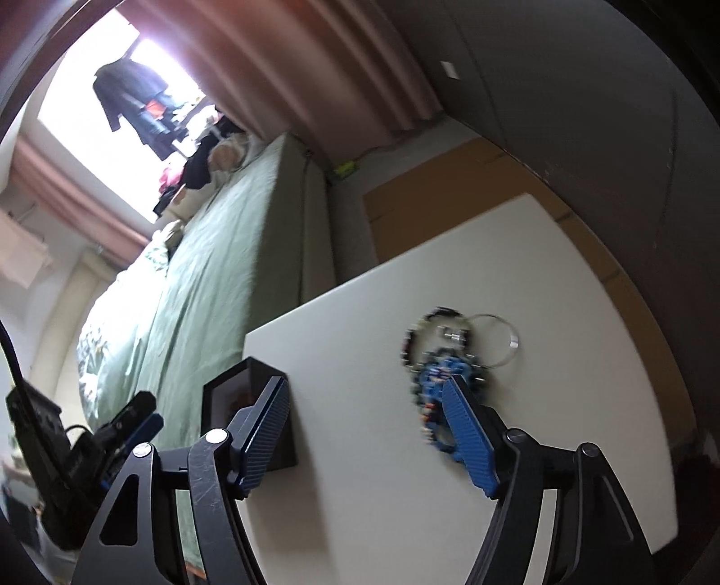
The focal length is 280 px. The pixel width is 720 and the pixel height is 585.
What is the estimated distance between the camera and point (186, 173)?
132.7cm

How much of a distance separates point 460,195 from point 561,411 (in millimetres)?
918

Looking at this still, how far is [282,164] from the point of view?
0.931 meters

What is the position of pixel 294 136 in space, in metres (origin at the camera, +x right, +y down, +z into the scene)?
(-0.375, -0.926, 1.241)

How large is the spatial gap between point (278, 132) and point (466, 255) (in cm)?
141.2

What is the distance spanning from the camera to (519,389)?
0.174 metres

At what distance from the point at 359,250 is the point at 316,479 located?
92.0cm

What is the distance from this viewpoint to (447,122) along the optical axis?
1.205m

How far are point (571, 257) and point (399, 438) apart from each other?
212 millimetres

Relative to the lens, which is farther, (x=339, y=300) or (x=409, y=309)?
(x=339, y=300)

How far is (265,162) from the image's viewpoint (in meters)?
1.003

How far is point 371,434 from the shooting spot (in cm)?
22.2

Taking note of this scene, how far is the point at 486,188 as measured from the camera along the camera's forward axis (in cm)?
84.9

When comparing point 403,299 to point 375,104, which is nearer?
point 403,299

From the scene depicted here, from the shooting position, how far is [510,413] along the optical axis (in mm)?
169

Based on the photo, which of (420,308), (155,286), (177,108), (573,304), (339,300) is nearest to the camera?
(573,304)

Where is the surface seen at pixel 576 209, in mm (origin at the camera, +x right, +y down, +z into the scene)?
(617, -292, 595)

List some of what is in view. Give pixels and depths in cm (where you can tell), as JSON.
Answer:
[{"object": "silver ring", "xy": [513, 344]}, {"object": "dark bead bracelet", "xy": [411, 335]}, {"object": "box", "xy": [256, 371], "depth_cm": 26.7}]
